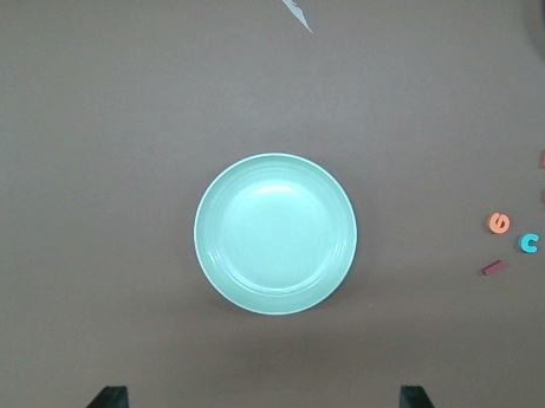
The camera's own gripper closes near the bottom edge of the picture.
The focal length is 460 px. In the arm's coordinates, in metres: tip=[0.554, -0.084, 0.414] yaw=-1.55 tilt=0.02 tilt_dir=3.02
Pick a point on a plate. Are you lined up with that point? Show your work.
Plate: pixel (276, 224)
Spot straight below the gripper: (287, 236)
Offset right in the image: about -0.015 m
Offset up in the image: about 0.016 m
Image right, in the arm's axes = (cos(yaw), sin(yaw)) = (cos(-1.55), sin(-1.55)) = (0.021, -1.000)
Image up, in the arm's axes = (-sin(yaw), cos(yaw)) = (1.000, 0.021)
Move = offset right * image right + offset up * image up = -0.015 * (0.021, -1.000) + 0.016 * (1.000, 0.021) = (0.016, 0.015) m
New position = tip + move = (0.554, -0.084) + (0.016, 0.015) = (0.570, -0.069) m
Length of the move = sqrt(0.016^2 + 0.015^2) = 0.022 m
Lined up (within 0.02 m)? 0.022 >= 0.02, so no
